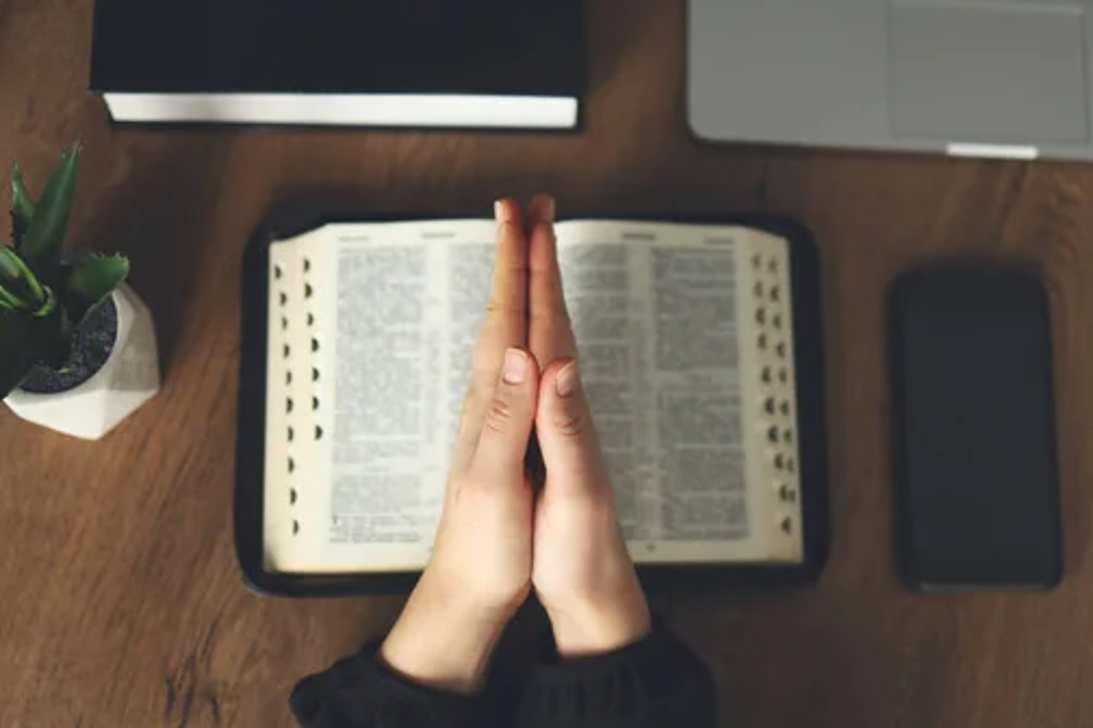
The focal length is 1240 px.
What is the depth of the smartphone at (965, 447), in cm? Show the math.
Edge pixels: (967, 266), (981, 588)
Real size across the line of sight ≈ 17.1 cm
Size in pixels = √((981 - 967)² + (588 - 266)²) = 322 px
Depth = focal length × real size / size in pixels = 1240 × 17.1 / 322 = 65.9 cm
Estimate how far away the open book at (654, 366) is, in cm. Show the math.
Edge pixels: (236, 410), (822, 391)
Real size across the line of sight ≈ 31.1 cm
Size in pixels = √((822 - 236)² + (410 - 391)²) = 586 px
Depth = focal length × real size / size in pixels = 1240 × 31.1 / 586 = 65.8 cm
